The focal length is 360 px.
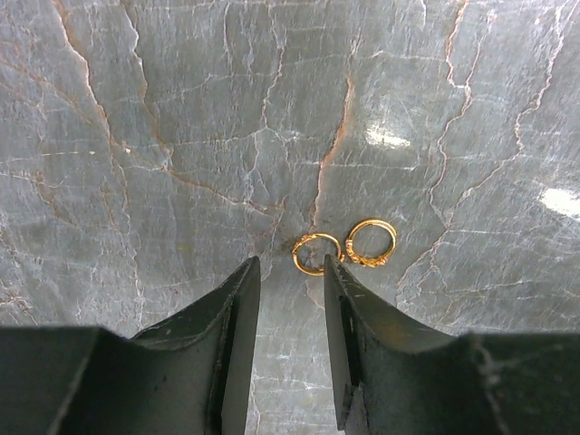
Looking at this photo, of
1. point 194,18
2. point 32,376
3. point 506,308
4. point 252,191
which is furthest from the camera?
point 506,308

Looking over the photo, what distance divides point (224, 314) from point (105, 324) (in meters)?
0.128

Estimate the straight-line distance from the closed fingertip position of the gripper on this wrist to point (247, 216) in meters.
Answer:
0.027

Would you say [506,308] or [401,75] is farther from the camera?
[506,308]

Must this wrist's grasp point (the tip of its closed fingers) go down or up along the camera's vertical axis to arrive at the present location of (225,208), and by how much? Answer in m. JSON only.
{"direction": "up", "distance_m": 0.023}

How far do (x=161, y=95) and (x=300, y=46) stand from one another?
0.053 metres

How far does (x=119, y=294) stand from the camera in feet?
0.569

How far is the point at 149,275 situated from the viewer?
0.548ft

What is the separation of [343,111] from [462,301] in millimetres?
105

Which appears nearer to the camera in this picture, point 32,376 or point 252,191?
point 32,376

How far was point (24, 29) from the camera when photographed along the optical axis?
12.1 cm

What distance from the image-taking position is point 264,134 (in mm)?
135

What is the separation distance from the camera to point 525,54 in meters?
0.119

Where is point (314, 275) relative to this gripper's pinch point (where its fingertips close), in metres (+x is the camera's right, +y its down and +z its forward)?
(0.010, 0.007, 0.010)

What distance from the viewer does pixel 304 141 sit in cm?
13.5

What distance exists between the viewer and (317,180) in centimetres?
14.2

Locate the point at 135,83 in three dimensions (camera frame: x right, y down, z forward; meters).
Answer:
(-0.058, -0.049, 0.128)

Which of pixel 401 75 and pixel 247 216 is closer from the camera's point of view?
pixel 401 75

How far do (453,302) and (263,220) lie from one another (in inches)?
3.83

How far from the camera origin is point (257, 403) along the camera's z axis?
0.676 ft

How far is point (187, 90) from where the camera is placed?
12.8cm

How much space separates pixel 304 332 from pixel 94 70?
144 mm

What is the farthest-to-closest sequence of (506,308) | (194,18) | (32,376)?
(506,308) > (194,18) > (32,376)

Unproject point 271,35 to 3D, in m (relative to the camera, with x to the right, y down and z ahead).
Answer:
(-0.008, -0.062, 0.119)

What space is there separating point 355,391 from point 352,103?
95mm

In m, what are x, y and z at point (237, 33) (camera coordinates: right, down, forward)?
(-0.019, -0.063, 0.119)

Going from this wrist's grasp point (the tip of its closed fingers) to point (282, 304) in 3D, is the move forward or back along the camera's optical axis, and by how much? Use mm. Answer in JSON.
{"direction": "forward", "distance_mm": 22}
